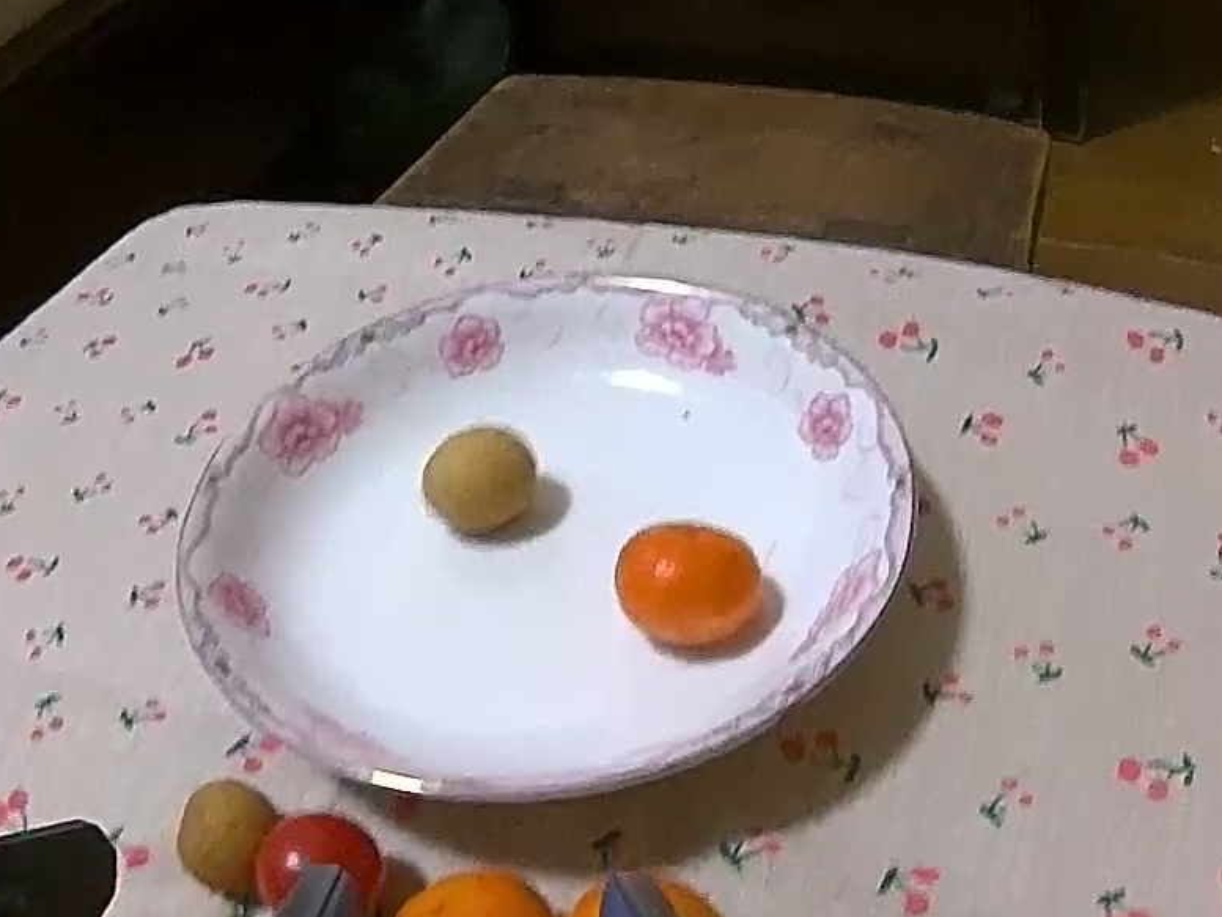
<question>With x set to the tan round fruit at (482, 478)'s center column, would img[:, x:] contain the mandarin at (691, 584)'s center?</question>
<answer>yes</answer>
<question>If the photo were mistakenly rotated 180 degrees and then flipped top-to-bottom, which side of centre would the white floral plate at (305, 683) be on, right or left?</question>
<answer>right</answer>
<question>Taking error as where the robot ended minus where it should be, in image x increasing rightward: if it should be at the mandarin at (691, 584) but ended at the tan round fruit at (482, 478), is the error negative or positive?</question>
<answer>negative</answer>
